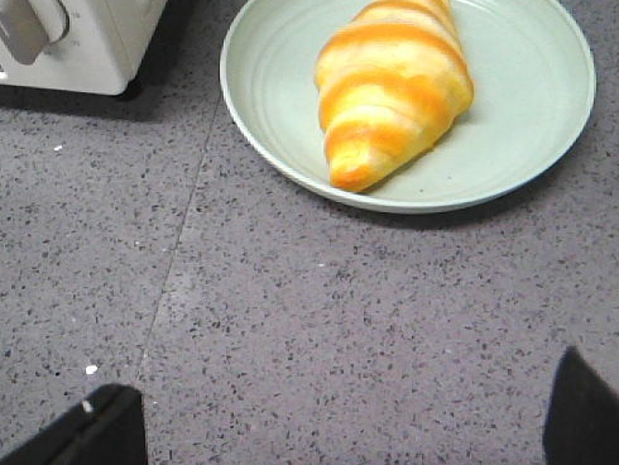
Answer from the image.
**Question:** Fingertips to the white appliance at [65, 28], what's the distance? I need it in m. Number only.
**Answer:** 0.246

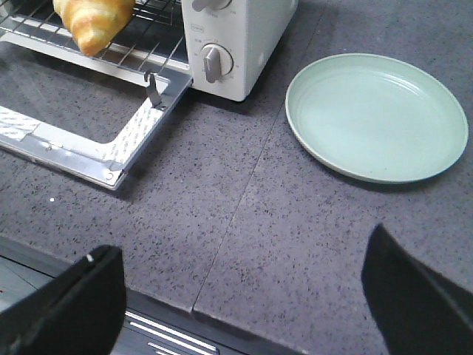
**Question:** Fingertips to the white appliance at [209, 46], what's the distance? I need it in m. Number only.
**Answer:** 0.289

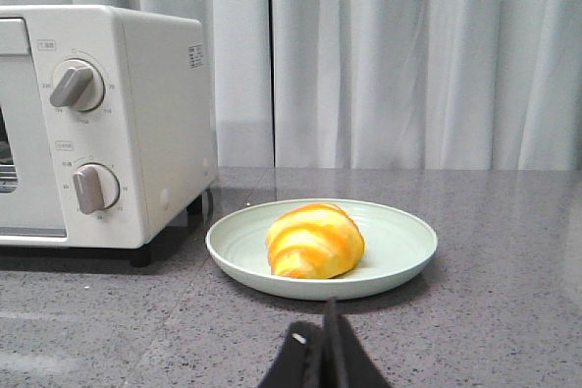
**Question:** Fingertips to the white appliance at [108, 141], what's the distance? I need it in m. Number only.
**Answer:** 0.297

